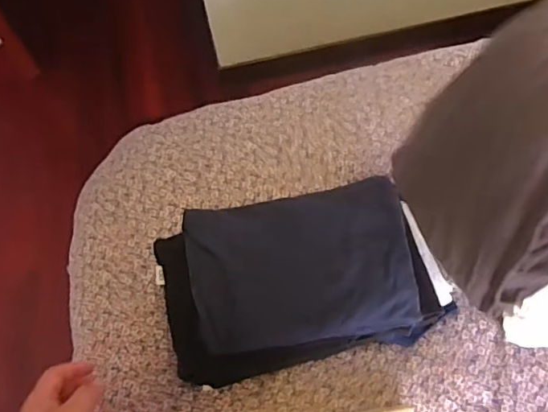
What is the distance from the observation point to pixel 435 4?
146.0 cm

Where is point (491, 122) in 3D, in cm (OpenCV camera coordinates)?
(16.9, -6.3, 40.3)

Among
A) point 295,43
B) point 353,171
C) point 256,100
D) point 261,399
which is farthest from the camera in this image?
point 295,43

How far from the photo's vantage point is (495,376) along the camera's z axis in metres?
0.55

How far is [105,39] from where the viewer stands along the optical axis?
1.57 metres

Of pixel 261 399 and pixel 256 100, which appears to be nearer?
pixel 261 399

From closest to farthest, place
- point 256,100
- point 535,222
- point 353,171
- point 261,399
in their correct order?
point 535,222
point 261,399
point 353,171
point 256,100

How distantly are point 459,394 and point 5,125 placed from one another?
1.29 meters

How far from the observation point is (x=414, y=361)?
1.878ft

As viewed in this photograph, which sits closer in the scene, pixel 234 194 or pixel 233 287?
pixel 233 287

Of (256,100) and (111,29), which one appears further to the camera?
(111,29)

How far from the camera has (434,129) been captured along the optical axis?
0.47 m

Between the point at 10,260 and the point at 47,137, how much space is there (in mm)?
345

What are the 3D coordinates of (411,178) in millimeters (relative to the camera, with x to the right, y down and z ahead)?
(132, -25, 493)

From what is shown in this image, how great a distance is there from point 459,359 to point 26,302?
95.3 centimetres

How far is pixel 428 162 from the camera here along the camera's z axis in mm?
472

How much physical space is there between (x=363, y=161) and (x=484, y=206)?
1.006 feet

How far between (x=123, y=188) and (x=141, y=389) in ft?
0.91

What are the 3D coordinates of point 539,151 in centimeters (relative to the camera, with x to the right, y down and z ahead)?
(18.8, -3.7, 36.3)

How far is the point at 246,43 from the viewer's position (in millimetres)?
1383

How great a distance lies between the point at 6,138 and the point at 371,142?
101.5 cm

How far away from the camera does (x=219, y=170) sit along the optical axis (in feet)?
2.35

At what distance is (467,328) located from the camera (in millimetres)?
584
